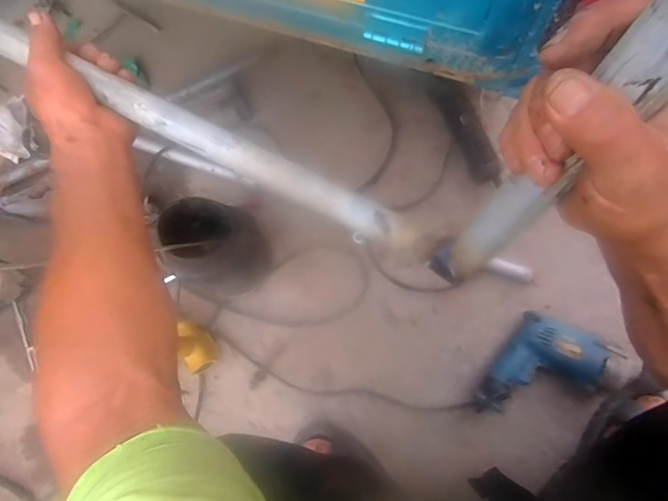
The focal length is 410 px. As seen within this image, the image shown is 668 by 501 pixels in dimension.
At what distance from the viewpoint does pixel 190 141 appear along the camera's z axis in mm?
384

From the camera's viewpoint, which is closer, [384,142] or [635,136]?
[635,136]

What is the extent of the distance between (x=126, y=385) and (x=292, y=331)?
0.43 m

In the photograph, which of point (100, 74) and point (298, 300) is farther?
point (298, 300)

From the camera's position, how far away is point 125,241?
33.9 centimetres

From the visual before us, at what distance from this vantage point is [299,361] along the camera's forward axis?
27.23 inches

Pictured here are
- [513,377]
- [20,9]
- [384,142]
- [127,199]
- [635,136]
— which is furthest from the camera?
[20,9]

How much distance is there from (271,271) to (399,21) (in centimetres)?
45.3

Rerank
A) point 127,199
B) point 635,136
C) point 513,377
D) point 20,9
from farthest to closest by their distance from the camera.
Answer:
point 20,9 → point 513,377 → point 127,199 → point 635,136

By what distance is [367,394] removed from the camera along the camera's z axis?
2.249 feet

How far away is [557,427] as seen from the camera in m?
0.65

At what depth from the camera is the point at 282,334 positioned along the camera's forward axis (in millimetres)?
703

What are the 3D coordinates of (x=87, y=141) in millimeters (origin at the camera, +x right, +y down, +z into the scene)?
(-214, -95, 372)

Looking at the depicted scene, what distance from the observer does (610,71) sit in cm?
16.1

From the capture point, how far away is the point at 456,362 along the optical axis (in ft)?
2.26

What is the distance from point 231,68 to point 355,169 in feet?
1.16

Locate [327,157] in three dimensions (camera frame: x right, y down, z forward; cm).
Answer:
(-1.0, -17.7, 78.4)

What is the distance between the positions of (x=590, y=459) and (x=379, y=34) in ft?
2.24

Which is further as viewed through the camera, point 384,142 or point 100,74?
point 384,142

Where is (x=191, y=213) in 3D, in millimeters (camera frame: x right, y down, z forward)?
(-213, -55, 631)

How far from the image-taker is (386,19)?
378 mm

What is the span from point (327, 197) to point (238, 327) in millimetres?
427

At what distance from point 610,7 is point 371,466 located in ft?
2.16
